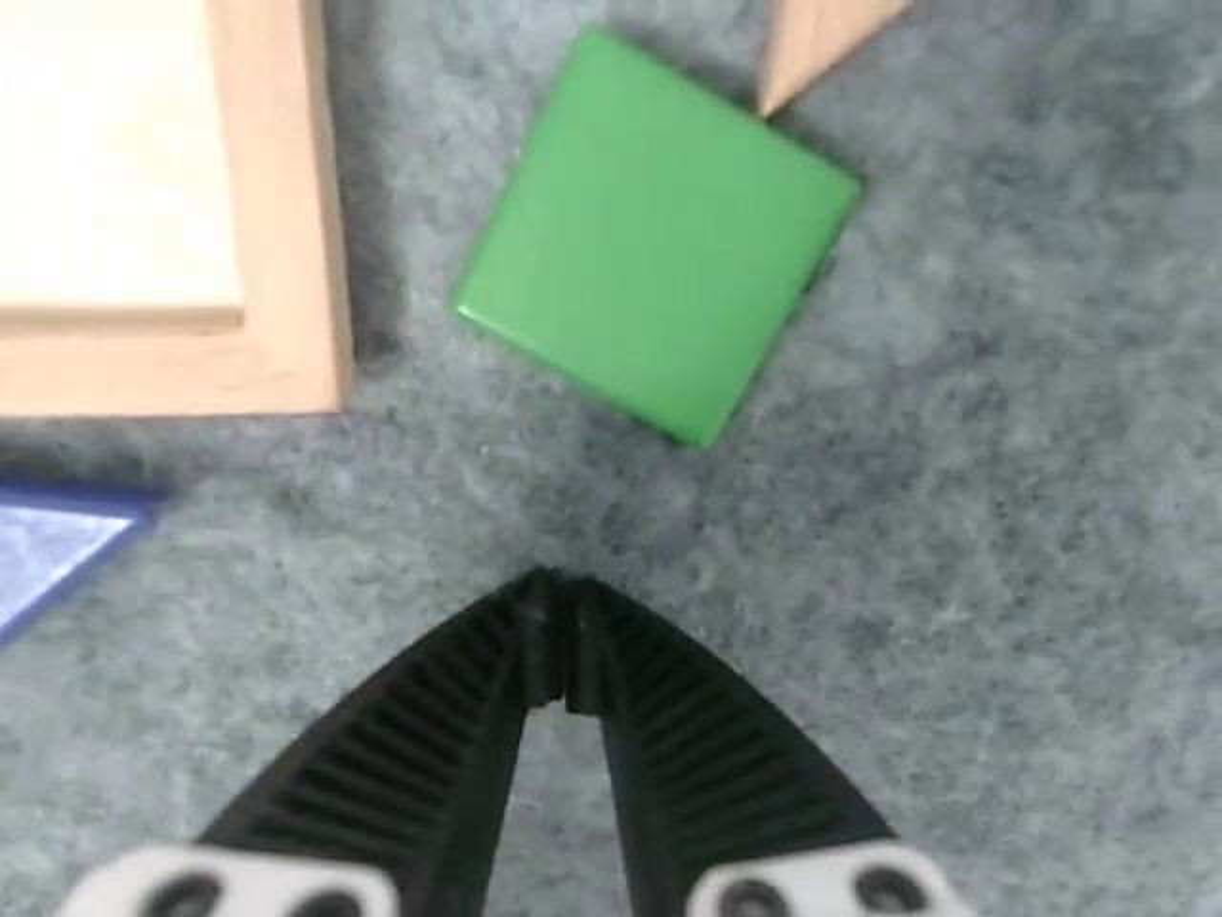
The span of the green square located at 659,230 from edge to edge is 35 millimeters.
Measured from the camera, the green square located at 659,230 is 96 millimeters away.
